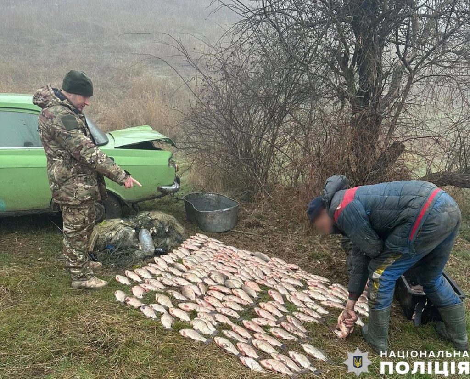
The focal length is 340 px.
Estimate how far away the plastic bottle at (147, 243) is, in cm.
499.6
